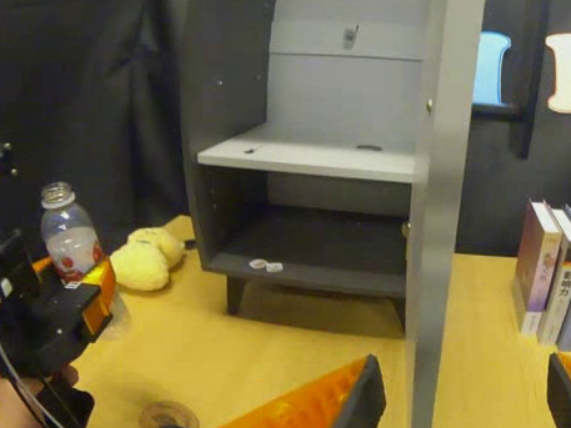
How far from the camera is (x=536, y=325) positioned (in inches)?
21.83

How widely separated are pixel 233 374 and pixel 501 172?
0.928 m

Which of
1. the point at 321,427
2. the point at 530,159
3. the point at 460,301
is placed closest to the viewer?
the point at 321,427

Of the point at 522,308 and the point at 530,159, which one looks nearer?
the point at 522,308

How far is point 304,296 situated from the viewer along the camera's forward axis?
758mm

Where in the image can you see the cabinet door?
[450,99]

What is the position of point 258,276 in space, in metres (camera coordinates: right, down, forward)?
(-0.048, 0.108, 0.625)

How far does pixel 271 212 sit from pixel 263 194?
0.065 m

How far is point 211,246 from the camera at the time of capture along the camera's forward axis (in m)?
0.666

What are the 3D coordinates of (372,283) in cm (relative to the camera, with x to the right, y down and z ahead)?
(12.5, 11.8, 57.9)

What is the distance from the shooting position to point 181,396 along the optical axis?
0.529 m

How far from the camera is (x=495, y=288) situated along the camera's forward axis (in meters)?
0.718

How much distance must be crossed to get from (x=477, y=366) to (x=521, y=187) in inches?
28.22

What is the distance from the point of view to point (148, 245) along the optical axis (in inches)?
30.86

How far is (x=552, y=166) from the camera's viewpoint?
0.952m

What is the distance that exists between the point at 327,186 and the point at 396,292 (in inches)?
14.62

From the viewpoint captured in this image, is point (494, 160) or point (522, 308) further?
point (494, 160)

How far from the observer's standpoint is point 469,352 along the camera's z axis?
0.563 meters
